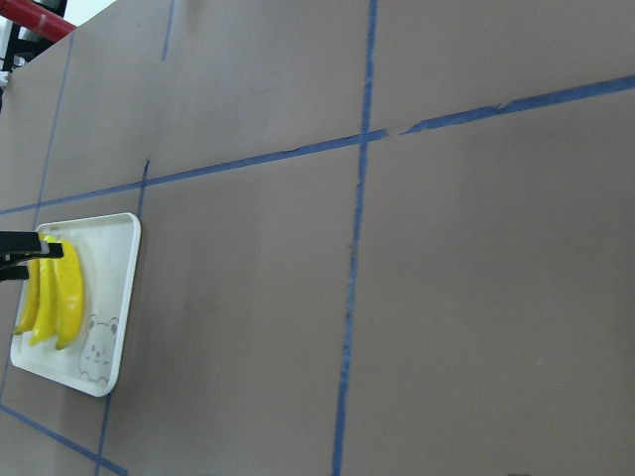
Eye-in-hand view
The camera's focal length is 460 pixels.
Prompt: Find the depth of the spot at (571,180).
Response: Roughly 33.0 cm from the viewpoint.

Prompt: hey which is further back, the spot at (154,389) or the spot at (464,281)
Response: I think the spot at (154,389).

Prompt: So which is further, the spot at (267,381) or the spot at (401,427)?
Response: The spot at (267,381), I'd say.

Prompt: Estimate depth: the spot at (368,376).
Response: It's about 40.1 cm away.

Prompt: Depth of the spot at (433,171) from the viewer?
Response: Close to 40.0 cm.

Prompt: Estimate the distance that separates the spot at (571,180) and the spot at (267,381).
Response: They're about 33.3 cm apart.

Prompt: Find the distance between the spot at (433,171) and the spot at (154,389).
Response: I'd say 44.3 cm.

